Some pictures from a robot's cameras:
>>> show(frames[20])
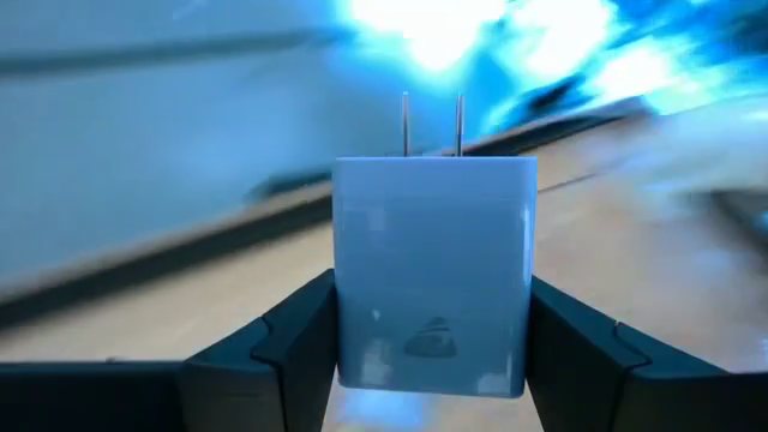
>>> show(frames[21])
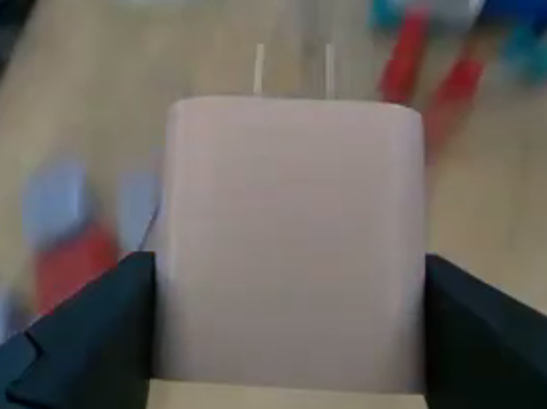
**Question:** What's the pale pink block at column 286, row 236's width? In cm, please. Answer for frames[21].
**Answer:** 4.2cm

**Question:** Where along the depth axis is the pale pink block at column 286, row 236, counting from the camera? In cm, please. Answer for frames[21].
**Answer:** 9.9cm

